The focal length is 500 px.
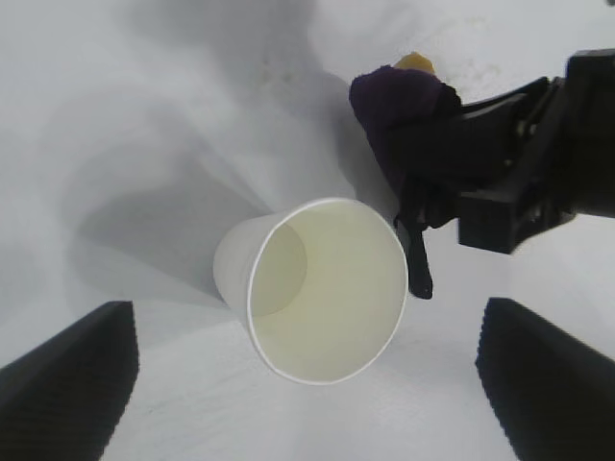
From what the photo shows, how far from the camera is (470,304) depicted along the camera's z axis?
0.312m

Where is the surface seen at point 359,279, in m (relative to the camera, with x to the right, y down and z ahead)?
(0.020, 0.027, 0.216)

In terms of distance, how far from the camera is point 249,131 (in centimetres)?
24.1

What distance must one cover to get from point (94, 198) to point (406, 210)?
0.461 feet

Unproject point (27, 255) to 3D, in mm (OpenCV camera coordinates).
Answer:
(-114, 15, 199)

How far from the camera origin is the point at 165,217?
8.81 inches

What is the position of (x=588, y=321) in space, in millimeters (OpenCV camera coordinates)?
(201, 76, 367)

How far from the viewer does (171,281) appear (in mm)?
226

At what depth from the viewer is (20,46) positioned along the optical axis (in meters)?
0.196

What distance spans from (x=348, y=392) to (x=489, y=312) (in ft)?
0.560

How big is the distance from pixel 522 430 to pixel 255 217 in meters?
0.163

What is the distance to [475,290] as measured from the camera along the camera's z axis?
1.029 ft

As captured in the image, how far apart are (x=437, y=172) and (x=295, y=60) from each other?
0.313 ft

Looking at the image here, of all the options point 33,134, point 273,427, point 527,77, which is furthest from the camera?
point 527,77

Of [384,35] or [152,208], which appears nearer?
[152,208]

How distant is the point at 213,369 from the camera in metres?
0.236

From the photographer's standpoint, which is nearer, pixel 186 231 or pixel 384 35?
pixel 186 231

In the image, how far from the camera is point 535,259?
33.9cm

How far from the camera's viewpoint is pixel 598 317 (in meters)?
0.372

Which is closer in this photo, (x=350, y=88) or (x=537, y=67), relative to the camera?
(x=350, y=88)

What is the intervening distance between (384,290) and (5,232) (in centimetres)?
15.1

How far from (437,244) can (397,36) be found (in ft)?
0.403

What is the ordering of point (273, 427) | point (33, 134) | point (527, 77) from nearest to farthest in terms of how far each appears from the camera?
1. point (33, 134)
2. point (273, 427)
3. point (527, 77)
